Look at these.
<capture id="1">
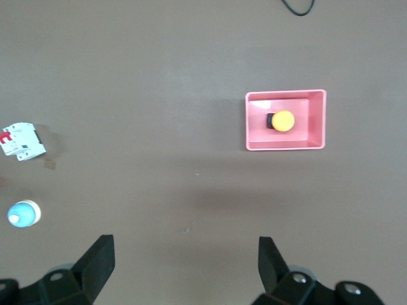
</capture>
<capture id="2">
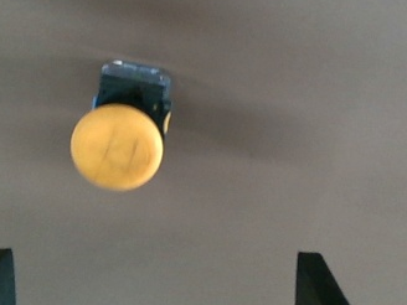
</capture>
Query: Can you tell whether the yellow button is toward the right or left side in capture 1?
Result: right
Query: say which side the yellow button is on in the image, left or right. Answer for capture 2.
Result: left
